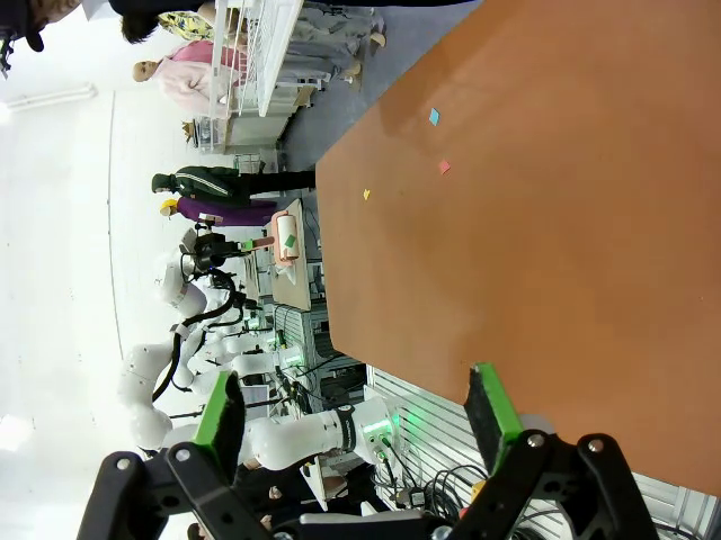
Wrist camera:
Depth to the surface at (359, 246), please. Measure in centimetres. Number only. 101.3
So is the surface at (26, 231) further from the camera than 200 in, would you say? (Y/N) N.
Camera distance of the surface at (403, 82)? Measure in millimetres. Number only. 755
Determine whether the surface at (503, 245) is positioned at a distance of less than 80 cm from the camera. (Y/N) Y.
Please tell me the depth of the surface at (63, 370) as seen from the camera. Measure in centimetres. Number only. 280.5
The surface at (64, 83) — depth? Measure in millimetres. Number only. 2821
